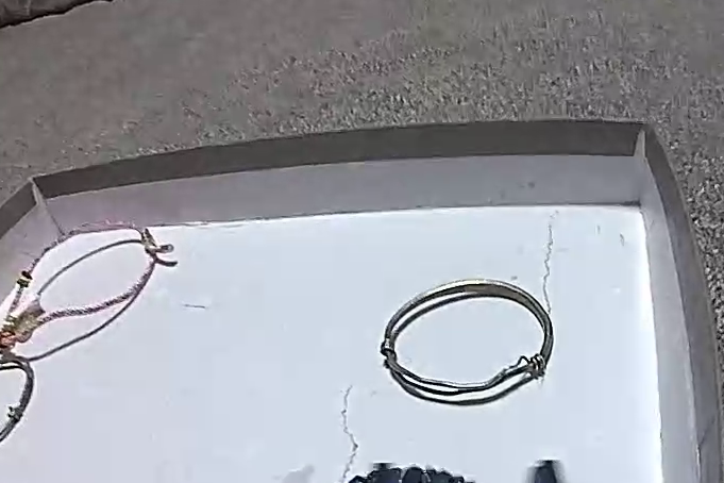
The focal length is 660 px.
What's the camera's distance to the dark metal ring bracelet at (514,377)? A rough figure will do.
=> 18 cm
